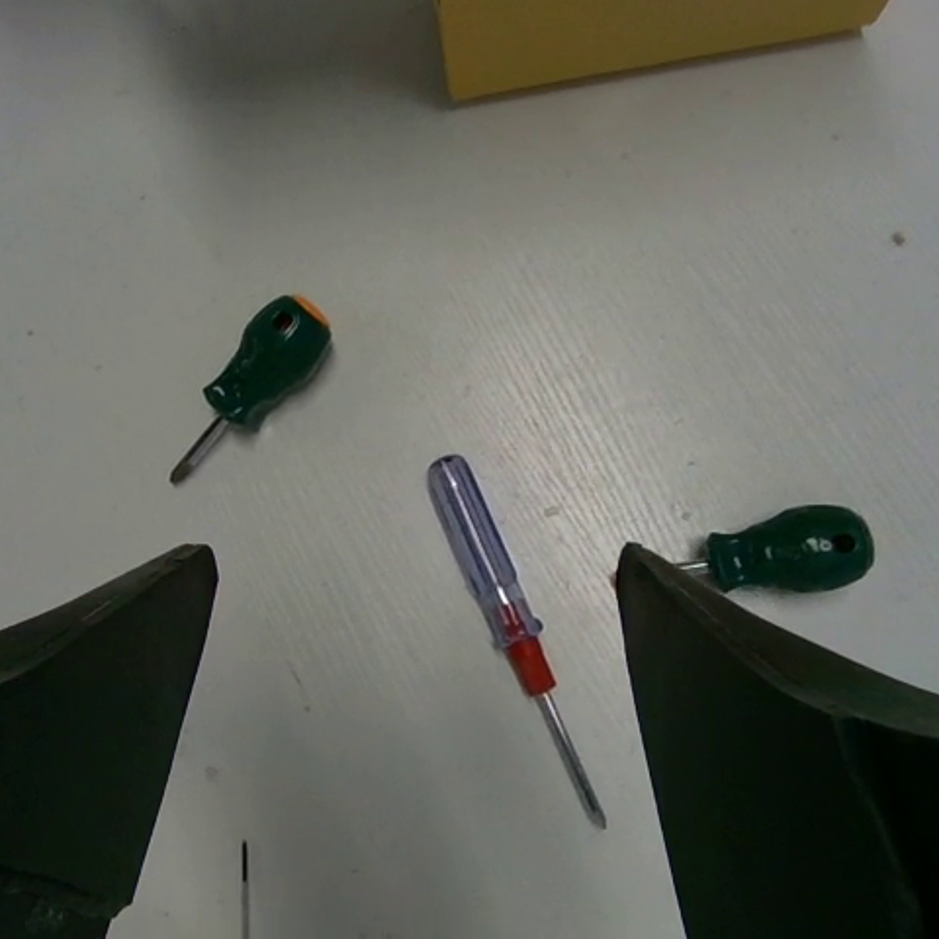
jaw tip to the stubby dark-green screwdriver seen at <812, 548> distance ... 8.0 inches
